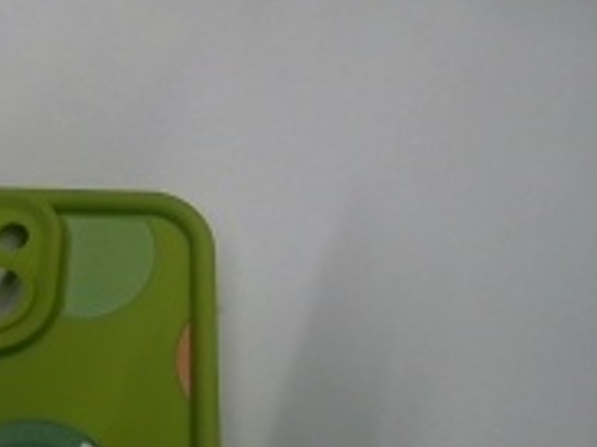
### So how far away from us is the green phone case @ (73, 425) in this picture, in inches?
5.4 inches

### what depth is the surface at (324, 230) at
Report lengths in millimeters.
184 millimeters

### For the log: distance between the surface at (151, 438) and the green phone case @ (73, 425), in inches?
0.6 inches

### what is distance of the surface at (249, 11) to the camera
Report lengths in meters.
0.221 meters

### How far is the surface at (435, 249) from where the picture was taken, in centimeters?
18.8 centimeters

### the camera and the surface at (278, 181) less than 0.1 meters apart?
no

